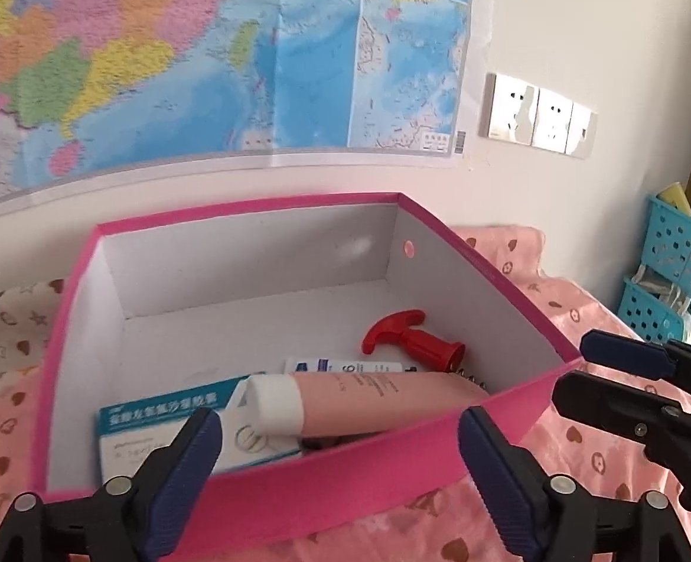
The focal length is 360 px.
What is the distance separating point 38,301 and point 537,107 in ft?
2.046

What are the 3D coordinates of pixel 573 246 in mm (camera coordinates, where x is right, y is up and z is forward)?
(420, 72, 575)

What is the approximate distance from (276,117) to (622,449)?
0.436 meters

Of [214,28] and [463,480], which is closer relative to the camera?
[463,480]

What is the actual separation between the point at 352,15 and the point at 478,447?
354 millimetres

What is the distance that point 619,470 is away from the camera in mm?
210

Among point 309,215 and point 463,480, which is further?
point 309,215

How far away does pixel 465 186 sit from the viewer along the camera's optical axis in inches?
16.85

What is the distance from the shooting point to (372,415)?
190 millimetres

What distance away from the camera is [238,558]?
158mm

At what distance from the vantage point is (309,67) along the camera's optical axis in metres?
0.291

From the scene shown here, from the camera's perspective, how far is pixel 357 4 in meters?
0.271

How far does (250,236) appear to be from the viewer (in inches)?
12.65

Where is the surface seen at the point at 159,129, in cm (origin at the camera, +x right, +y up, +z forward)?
(-16.2, 13.7, 27.0)

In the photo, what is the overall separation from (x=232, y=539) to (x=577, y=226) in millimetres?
671

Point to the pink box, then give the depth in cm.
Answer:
(314, 496), 14.1 cm

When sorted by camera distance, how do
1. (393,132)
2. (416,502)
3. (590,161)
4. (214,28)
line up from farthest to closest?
(590,161)
(393,132)
(214,28)
(416,502)

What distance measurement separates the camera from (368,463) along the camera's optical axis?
0.459 ft
